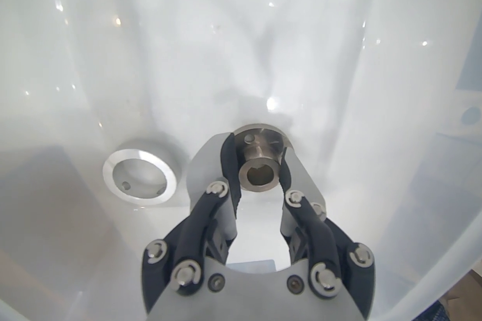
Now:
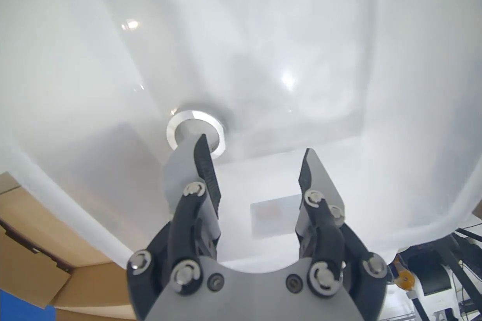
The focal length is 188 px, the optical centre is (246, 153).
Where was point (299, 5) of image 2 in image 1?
[274, 68]
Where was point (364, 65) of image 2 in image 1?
[329, 136]
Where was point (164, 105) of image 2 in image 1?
[109, 137]
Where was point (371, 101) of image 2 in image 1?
[331, 169]
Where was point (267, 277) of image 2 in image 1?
on the gripper
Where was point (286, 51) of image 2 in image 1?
[254, 109]
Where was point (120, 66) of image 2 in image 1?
[63, 86]
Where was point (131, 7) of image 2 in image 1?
[88, 28]
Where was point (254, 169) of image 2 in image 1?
hidden
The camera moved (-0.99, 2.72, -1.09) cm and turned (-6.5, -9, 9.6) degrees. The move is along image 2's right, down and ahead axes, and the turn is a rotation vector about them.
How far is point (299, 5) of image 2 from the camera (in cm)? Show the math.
In image 1: (274, 68)
Lens distortion: too large to triangulate
Estimated depth ≈ 11.9 cm
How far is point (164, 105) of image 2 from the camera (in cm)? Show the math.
In image 1: (109, 137)
Lens distortion: small
Corrected for the turn = (109, 137) rotated by (6.5, 9, -9.6) degrees = (146, 137)
Shift in y = 137 - 105 = 32 px
Pixels from centre = 137 - 153 = -16 px
Depth = (focal length × move down - pixels from centre × move ahead) / shift = (188 × 2.72 - (-16) × (-1.09)) / 32 = (511.36 - 17.44) / 32 = 493.92 / 32 = 15.4 cm
